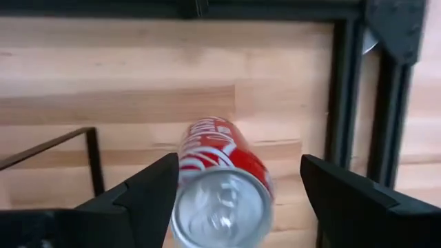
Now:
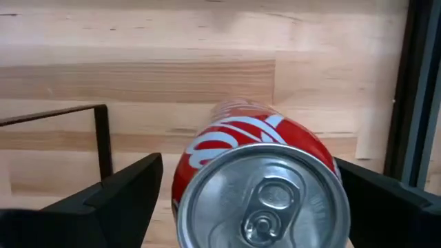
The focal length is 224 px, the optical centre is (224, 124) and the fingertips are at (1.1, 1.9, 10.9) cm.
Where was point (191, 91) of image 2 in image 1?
[168, 113]
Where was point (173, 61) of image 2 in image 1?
[153, 89]
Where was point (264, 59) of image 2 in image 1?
[225, 85]
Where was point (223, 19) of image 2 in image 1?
[192, 55]
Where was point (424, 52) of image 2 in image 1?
[343, 79]
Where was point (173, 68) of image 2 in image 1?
[153, 95]
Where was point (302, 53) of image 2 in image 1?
[255, 79]
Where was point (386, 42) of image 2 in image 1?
[319, 70]
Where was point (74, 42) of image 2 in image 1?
[65, 76]
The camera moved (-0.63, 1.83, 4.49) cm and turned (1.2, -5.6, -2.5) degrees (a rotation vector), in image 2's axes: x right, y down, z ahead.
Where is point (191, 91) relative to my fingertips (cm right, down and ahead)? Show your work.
Same point in image 1: (168, 113)
Lens distortion: small
Without the rotation = (168, 113) rotated by (-1.2, 5.6, 2.5) degrees = (191, 116)
Disparity in y = 116 - 91 = 25 px
Pixels from centre = 116 - 124 = -8 px
Depth = (focal length * move down - pixels from centre * move ahead) / disparity = (224 * 1.83 - (-8) * 4.49) / 25 = (409.92 - (-35.92)) / 25 = 445.84 / 25 = 17.8 cm
Right of the camera = (x - centre x) * depth / focal length = (191 - 224) * 17.8 / 224 = -2.6 cm
Down from the camera = (y - centre y) * depth / focal length = (91 - 124) * 17.8 / 224 = -2.6 cm
Offset = (right, down, depth) - fingertips = (-2.6, -2.6, 17.8) - (1.1, 1.9, 10.9) = (-3.7, -4.5, 6.9) cm
Would closing now pinch that exact spot? no
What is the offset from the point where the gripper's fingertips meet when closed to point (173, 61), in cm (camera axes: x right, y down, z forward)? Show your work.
Same point in image 1: (153, 89)
Lens distortion: small
Without the rotation = (153, 89) rotated by (-1.2, 5.6, 2.5) degrees = (178, 92)
Disparity in y = 92 - 61 = 31 px
Pixels from centre = 92 - 124 = -32 px
Depth = (focal length * move down - pixels from centre * move ahead) / disparity = (224 * 1.83 - (-32) * 4.49) / 31 = (409.92 - (-143.68)) / 31 = 553.6 / 31 = 17.9 cm
Right of the camera = (x - centre x) * depth / focal length = (173 - 224) * 17.9 / 224 = -4.1 cm
Down from the camera = (y - centre y) * depth / focal length = (61 - 124) * 17.9 / 224 = -5.0 cm
Offset = (right, down, depth) - fingertips = (-4.1, -5.0, 17.9) - (1.1, 1.9, 10.9) = (-5.2, -6.9, 7.0) cm
Would closing now pinch that exact spot? no
